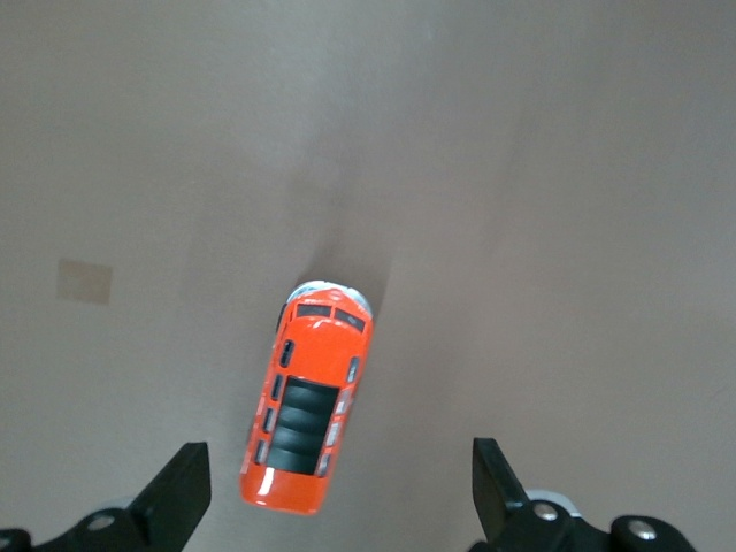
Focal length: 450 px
<question>Given the point at 293,337 and the point at 496,106, return the one farther from the camera.</question>
<answer>It would be the point at 496,106.</answer>
<question>How far back from the lens is the point at 512,360?</question>
<answer>Its depth is about 27.9 centimeters.</answer>
<question>Of the point at 326,288 and the point at 359,470, which has the smaller depth?</question>
<answer>Closer: the point at 326,288</answer>
